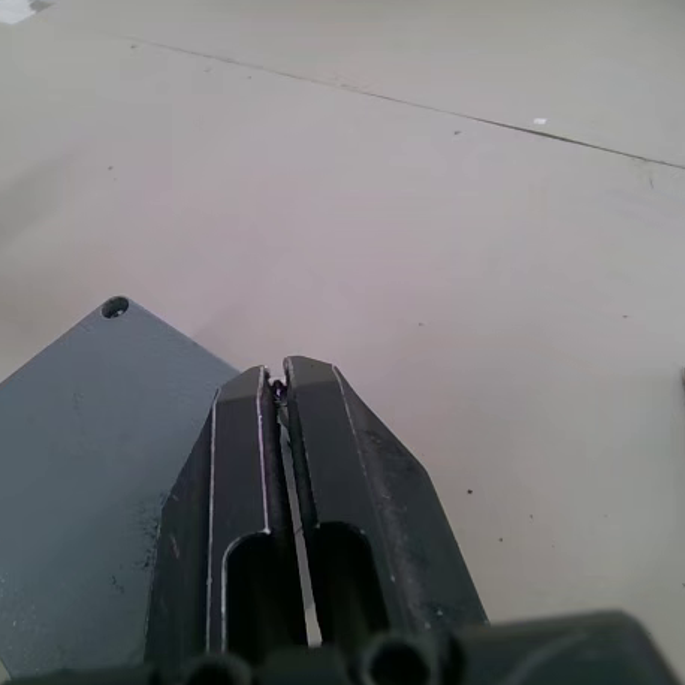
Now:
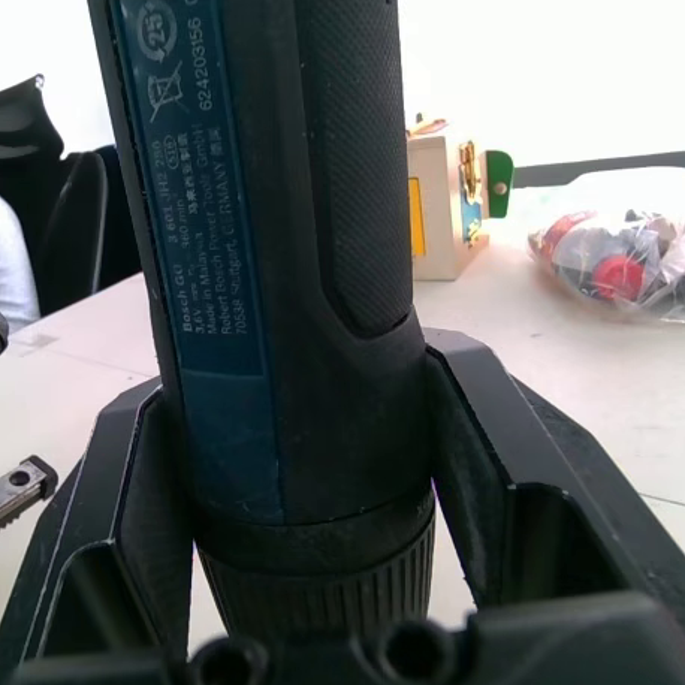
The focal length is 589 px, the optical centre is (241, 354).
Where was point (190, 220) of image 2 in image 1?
moved
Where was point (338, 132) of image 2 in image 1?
moved
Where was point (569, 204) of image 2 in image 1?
out of view
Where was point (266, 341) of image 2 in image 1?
out of view
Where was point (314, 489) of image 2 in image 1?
moved
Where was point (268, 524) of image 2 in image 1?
moved
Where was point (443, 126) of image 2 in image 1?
out of view
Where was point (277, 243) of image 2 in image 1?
out of view
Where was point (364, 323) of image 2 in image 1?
moved
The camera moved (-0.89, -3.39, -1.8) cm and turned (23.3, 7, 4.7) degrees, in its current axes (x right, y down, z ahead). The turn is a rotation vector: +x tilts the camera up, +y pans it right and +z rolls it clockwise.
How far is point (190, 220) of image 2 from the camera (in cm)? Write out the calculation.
In image 1: it moved, so can't triangulate
Estimated depth ~ 6.5 cm
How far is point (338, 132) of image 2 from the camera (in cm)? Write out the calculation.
In image 1: it moved, so can't triangulate
Estimated depth ~ 6.2 cm
